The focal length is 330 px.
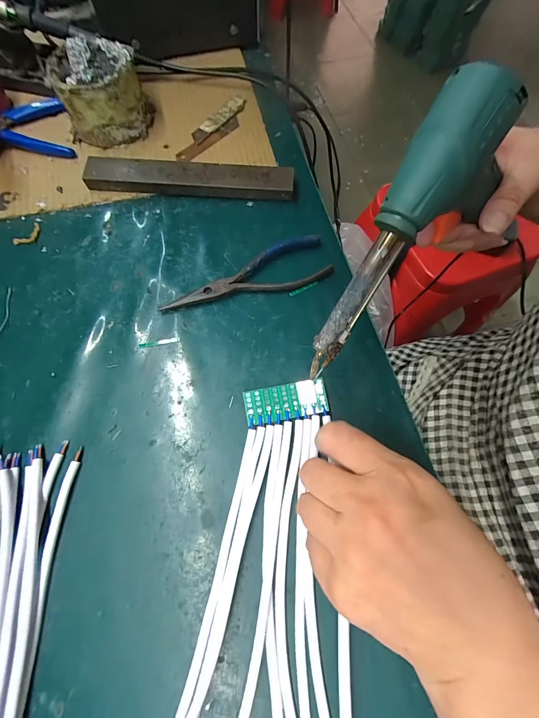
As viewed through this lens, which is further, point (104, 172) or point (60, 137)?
point (60, 137)

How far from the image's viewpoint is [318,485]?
0.602ft

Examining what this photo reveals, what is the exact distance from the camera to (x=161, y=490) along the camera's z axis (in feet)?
0.782

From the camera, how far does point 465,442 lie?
0.276 meters

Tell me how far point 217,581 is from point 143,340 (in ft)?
0.622

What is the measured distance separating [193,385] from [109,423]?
70mm

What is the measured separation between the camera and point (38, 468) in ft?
0.778

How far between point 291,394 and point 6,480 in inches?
8.32

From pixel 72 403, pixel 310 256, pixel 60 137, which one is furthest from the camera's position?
pixel 60 137

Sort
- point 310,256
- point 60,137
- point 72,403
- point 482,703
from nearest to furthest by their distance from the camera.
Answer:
point 482,703
point 72,403
point 310,256
point 60,137

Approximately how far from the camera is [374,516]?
5.90 inches

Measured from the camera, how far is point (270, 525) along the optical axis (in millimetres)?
221

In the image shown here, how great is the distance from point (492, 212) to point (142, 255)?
28.9 centimetres

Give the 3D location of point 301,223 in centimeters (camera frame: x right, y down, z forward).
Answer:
(3.2, -13.5, 32.3)

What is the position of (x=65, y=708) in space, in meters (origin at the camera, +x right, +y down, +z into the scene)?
(-0.121, 0.208, 0.193)

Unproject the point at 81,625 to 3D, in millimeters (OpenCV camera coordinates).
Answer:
(-120, 170, 208)

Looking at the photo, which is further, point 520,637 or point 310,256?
point 310,256

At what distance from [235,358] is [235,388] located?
2.7 cm

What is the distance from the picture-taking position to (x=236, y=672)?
19.9 centimetres

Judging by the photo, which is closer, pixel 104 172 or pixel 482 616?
pixel 482 616

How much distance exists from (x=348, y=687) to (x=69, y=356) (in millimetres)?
312

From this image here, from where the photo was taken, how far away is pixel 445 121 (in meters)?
0.169

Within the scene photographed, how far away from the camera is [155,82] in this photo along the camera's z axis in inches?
15.46
